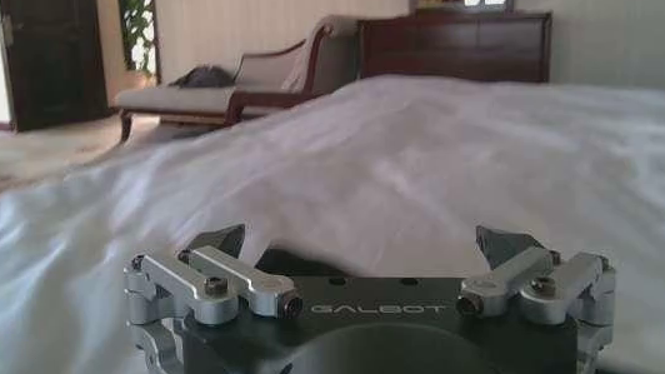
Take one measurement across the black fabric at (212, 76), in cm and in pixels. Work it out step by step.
Physical size ≈ 40.7 cm
Edges: (181, 76), (233, 76)
Size in the image = 233 - 181 = 52 px
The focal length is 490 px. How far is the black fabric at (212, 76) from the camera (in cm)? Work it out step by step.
Distance from the camera = focal length · physical size / size in the image = 490 · 40.7 / 52 = 383.5 cm
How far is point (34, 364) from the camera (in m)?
0.253
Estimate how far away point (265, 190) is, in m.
0.502
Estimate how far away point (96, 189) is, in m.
0.557
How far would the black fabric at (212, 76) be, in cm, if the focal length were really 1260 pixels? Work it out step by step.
Distance from the camera = focal length · physical size / size in the image = 1260 · 40.7 / 52 = 986.2 cm
